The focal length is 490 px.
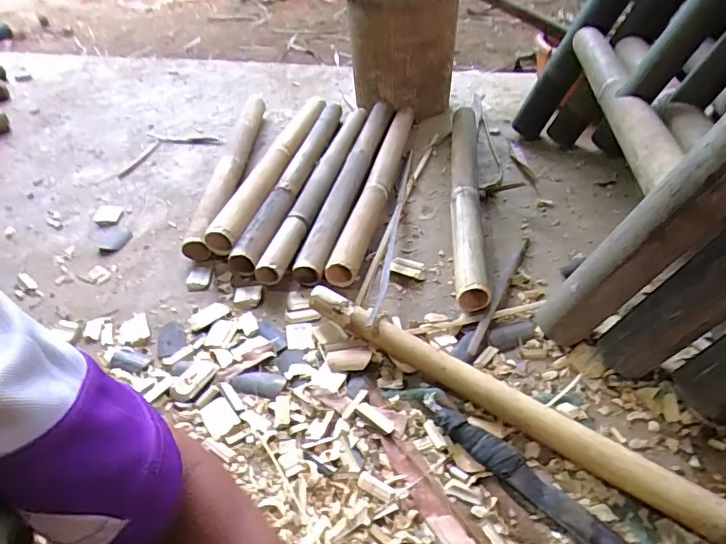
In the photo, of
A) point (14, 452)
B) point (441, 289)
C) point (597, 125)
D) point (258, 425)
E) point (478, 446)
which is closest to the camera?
point (14, 452)

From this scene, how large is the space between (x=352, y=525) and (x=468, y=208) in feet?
1.782

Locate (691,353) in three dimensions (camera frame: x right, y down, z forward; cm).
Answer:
(41.1, 10.2, 61.8)

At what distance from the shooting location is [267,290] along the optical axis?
2.668ft

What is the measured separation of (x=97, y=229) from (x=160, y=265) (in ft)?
0.664

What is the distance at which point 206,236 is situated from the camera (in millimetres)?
847

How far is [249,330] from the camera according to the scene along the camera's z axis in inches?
29.59

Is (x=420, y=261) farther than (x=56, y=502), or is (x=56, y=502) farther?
(x=420, y=261)

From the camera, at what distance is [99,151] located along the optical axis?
1225 mm

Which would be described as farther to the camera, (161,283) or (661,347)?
(161,283)

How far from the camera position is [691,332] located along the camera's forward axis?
56.1 centimetres

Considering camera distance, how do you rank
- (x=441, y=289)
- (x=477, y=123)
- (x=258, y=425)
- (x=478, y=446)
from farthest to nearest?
(x=477, y=123)
(x=441, y=289)
(x=258, y=425)
(x=478, y=446)

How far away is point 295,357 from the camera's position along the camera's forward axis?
70.0cm

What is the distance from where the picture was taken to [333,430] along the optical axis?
605 mm

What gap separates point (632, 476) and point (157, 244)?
2.731 feet

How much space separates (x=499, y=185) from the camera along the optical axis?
3.169 feet

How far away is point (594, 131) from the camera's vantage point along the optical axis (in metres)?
1.043

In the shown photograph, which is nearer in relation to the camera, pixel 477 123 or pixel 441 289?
pixel 441 289

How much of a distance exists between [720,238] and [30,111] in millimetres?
1653

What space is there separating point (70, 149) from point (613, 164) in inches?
50.19

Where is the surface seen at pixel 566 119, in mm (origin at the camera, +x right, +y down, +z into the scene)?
(437, -328, 1061)

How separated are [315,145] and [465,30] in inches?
51.80

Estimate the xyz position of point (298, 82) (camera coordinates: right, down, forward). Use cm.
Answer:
(-19.0, -55.7, 145.0)
